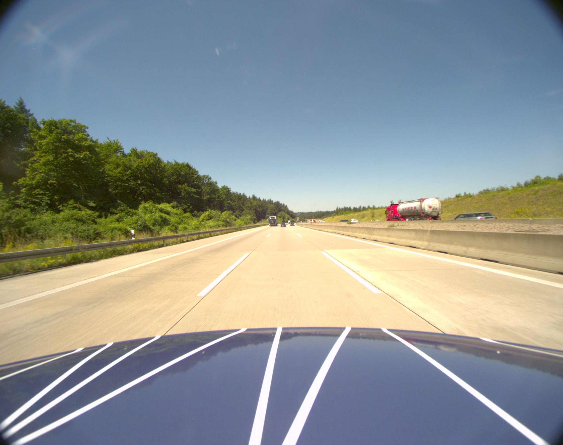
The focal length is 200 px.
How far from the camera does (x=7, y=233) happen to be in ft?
32.8

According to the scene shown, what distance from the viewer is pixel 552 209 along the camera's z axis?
24.3 meters

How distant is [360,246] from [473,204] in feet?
127

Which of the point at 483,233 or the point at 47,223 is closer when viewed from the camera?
the point at 483,233

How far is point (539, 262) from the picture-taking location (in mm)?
5622

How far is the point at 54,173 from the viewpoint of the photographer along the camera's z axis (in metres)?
24.5

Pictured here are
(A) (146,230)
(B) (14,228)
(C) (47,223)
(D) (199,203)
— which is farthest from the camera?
(D) (199,203)

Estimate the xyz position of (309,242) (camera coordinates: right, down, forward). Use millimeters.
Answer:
(2145, 1534, 15808)

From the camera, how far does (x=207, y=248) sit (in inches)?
546

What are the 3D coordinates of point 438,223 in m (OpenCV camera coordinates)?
(10.68, 0.12, 13.87)

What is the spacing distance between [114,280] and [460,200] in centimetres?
5494

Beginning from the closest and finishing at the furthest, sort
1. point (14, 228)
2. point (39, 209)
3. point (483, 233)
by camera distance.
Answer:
1. point (483, 233)
2. point (14, 228)
3. point (39, 209)

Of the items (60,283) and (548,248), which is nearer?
(548,248)

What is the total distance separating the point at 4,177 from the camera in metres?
28.1

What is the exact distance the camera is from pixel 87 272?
758cm

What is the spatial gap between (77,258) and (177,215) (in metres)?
23.8

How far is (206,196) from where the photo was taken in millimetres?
68579

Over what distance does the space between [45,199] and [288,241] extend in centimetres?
3424

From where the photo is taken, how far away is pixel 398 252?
9.84m

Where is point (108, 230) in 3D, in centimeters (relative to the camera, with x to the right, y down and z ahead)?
(-1279, 60, 1486)

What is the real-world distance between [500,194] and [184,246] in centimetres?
4843

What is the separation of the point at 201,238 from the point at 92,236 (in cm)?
892

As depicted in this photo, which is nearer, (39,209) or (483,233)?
(483,233)
